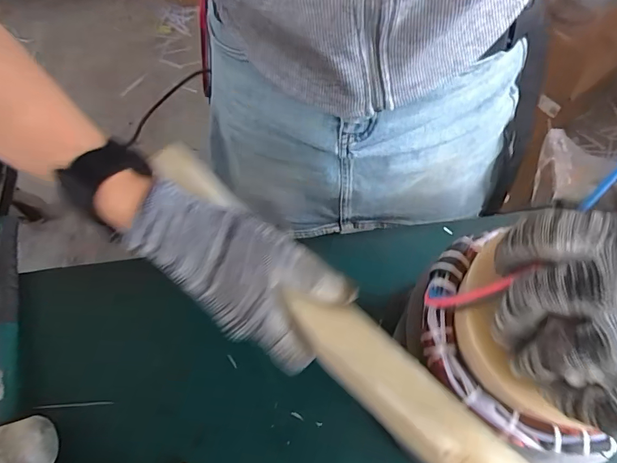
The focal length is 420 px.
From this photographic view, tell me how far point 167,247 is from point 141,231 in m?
0.02

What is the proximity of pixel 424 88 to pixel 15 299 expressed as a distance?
1.497 ft

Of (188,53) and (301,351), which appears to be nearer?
(301,351)

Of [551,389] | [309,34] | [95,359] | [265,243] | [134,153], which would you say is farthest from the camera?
[95,359]

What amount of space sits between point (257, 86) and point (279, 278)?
0.787 ft

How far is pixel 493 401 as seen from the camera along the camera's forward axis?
230 mm

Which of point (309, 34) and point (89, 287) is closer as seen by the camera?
point (309, 34)

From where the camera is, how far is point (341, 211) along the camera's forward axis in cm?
57.4

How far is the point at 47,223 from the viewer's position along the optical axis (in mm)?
1302

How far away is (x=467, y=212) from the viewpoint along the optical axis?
0.59m

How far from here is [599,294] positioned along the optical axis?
161 mm

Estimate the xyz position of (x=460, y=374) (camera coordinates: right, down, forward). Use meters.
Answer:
(0.089, 0.084, 0.239)

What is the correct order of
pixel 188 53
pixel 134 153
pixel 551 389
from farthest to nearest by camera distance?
pixel 188 53
pixel 134 153
pixel 551 389

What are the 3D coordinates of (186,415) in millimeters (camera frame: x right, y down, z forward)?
(-120, 182, 412)

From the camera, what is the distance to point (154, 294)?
58.3 cm

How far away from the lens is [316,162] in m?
0.49

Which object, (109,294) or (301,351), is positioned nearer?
(301,351)

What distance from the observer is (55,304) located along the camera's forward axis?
0.47 m

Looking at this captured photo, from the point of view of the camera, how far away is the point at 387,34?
0.32 metres

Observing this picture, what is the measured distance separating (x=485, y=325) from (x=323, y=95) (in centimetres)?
25.3

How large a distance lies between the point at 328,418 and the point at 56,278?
33.9 centimetres

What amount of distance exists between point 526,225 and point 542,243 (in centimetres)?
1.1

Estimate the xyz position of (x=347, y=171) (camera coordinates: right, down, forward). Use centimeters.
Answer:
(4.7, -7.1, 50.2)
